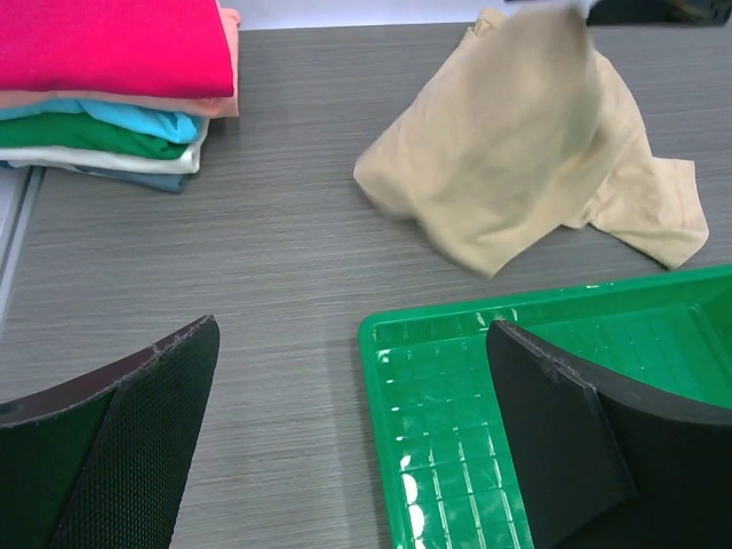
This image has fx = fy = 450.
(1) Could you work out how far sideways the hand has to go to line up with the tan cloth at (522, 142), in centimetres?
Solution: 13.6 centimeters to the right
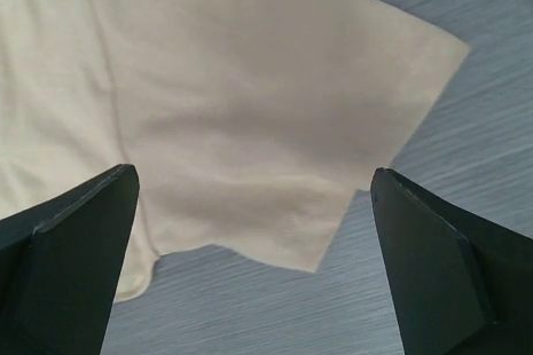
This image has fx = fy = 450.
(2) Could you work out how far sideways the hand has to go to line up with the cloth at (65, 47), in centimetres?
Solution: 11.3 centimeters to the left
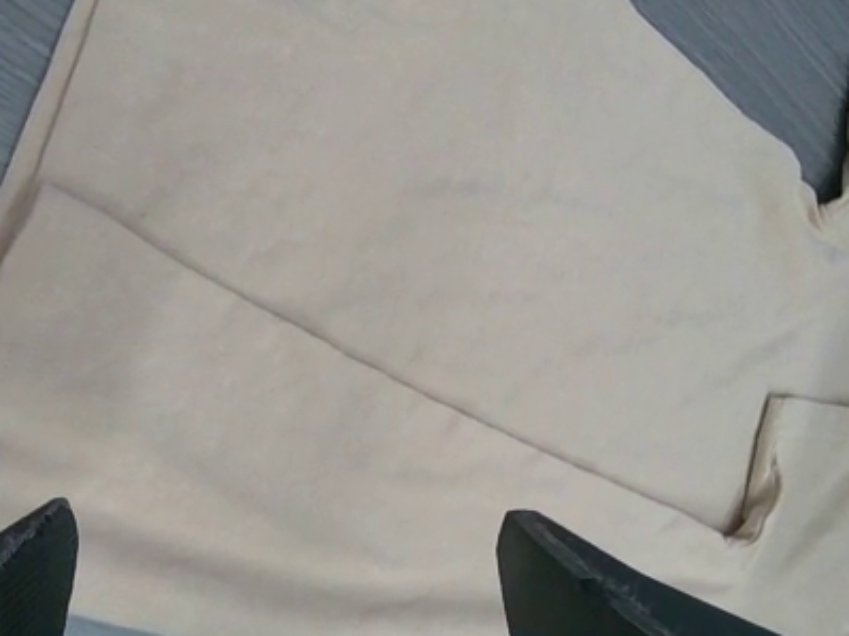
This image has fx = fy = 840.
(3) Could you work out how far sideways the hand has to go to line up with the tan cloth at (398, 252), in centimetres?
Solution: 3.9 centimeters to the right
